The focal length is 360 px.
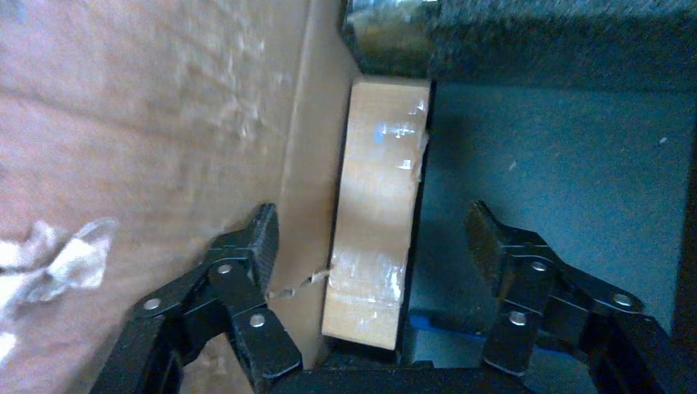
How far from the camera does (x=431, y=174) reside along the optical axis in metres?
0.231

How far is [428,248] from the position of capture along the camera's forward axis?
9.19 inches

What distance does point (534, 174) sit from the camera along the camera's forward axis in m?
0.215

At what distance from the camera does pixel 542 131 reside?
0.699ft

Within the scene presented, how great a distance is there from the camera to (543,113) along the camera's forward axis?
213 millimetres

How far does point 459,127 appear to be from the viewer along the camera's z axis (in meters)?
0.226

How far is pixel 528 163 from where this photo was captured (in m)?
0.215

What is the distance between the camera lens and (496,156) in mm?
221
